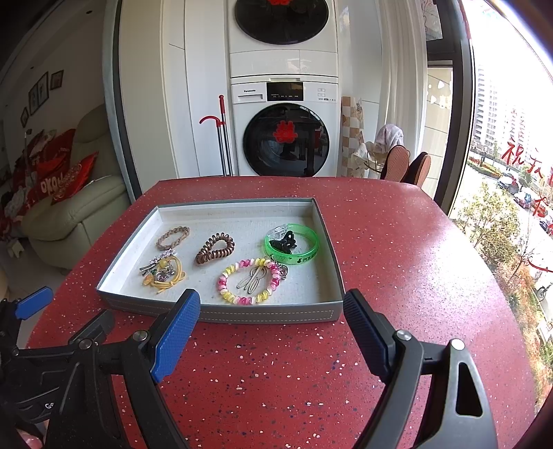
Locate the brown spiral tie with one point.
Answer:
(214,249)

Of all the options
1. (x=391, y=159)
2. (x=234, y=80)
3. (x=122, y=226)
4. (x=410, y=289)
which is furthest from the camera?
(x=234, y=80)

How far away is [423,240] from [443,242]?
0.049 metres

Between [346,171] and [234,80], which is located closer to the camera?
[234,80]

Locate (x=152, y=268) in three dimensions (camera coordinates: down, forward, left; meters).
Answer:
(0.046, 0.266, 0.168)

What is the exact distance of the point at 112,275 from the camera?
22.5 centimetres

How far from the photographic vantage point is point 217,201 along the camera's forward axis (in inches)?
14.03

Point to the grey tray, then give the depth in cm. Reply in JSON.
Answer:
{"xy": [241, 314], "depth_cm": 19.2}

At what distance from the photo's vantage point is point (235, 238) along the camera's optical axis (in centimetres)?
31.9

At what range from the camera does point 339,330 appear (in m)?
0.194

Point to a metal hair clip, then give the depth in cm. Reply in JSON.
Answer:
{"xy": [254, 276], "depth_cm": 25.1}

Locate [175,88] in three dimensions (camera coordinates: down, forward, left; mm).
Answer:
(-748, 804, 483)

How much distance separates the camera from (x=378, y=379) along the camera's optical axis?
5.69 inches

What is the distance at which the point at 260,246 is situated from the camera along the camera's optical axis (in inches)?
11.85

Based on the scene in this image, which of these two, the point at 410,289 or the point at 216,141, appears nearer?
the point at 410,289

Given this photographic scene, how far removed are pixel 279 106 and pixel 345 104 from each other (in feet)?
1.290

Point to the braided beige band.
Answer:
(172,237)

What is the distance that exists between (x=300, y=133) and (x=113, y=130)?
104.1cm

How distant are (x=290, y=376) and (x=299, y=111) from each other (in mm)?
1174

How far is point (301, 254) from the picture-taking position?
26.2cm

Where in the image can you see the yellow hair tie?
(172, 276)

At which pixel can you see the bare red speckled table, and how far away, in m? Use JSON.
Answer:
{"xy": [397, 249], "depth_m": 0.287}

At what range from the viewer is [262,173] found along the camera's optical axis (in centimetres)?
125.7
